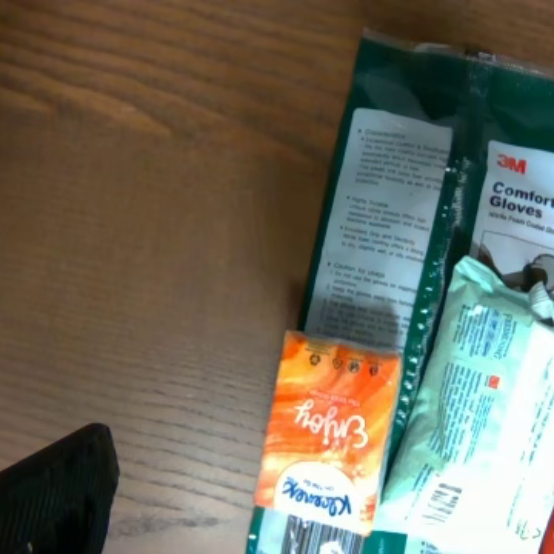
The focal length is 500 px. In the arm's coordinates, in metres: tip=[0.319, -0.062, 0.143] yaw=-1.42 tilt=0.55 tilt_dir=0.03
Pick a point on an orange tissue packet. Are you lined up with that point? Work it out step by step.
Orange tissue packet: pixel (336, 397)
Going straight down, the gripper lands at: (316, 384)
Offset right in the image ≈ 0.008 m
Offset up in the image ≈ -0.005 m
Image right, in the arm's axes = (cos(yaw), sin(yaw)) = (cos(-1.42), sin(-1.42)) = (0.150, -0.989)
Image up, in the arm's axes = (-sin(yaw), cos(yaw)) = (0.989, 0.150)
Move = offset right * image right + offset up * image up = 0.008 * (0.150, -0.989) + (-0.005) * (0.989, 0.150) = (-0.004, -0.009) m
Target = tip + move = (0.319, -0.062) + (-0.004, -0.009) = (0.315, -0.071) m
Distance to move = sqrt((-0.004)^2 + (-0.009)^2) = 0.010 m
Lined up (within 0.02 m)? 0.010 < 0.02, so yes
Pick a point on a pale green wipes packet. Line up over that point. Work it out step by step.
Pale green wipes packet: pixel (516, 360)
Going straight down, the gripper lands at: (316, 384)
Offset right in the image ≈ 0.086 m
Offset up in the image ≈ 0.009 m
Image right, in the arm's axes = (cos(yaw), sin(yaw)) = (cos(-1.42), sin(-1.42)) = (0.150, -0.989)
Image up, in the arm's axes = (-sin(yaw), cos(yaw)) = (0.989, 0.150)
Move = offset right * image right + offset up * image up = 0.086 * (0.150, -0.989) + 0.009 * (0.989, 0.150) = (0.022, -0.084) m
Target = tip + move = (0.319, -0.062) + (0.022, -0.084) = (0.341, -0.146) m
Distance to move = sqrt(0.022^2 + (-0.084)^2) = 0.087 m
Lined up before the move (within 0.02 m)? 0.087 >= 0.02, so no
